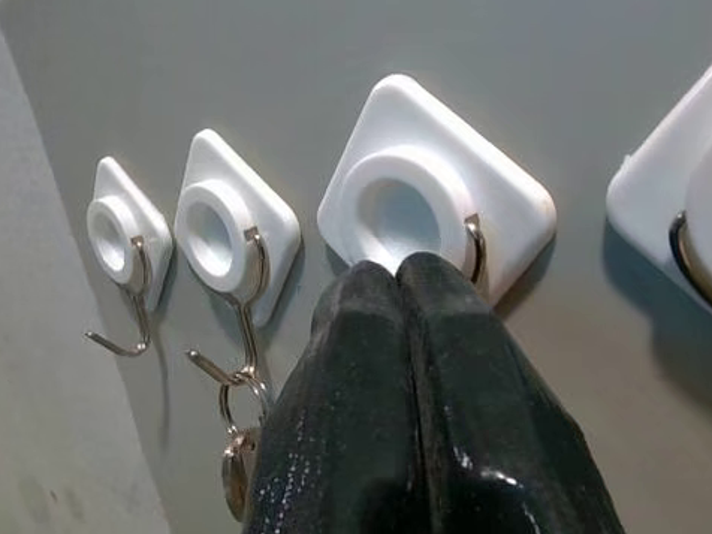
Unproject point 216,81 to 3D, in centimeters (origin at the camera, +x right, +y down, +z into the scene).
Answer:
(-3.3, -4.4, 14.1)

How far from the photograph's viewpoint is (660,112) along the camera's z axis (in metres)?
0.08

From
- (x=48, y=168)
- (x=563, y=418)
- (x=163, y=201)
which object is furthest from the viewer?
(x=48, y=168)

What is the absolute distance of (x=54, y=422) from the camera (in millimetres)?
328

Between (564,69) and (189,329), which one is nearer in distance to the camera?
(564,69)

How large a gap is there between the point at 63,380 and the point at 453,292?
10.23 inches

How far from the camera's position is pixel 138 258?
183 mm

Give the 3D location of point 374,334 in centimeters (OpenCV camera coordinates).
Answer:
(0.2, 0.9, 8.0)

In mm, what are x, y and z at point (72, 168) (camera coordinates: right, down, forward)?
(-99, -34, 209)

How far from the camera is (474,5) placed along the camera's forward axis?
0.10 m

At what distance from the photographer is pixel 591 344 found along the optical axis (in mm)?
99

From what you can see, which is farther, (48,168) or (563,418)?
(48,168)

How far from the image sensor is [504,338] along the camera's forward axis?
83 millimetres

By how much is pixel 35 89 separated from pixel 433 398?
201mm

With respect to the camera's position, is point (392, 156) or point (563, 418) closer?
point (563, 418)

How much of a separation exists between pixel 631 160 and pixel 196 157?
10.3 cm

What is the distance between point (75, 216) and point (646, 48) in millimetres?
199

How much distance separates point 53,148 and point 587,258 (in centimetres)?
19.2

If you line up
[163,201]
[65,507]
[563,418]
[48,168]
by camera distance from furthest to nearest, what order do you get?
[65,507]
[48,168]
[163,201]
[563,418]

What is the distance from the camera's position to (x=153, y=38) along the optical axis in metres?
0.15

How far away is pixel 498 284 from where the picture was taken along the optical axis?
0.10 m

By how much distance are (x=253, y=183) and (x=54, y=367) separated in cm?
21.3

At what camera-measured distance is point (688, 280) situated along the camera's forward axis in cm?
7.9
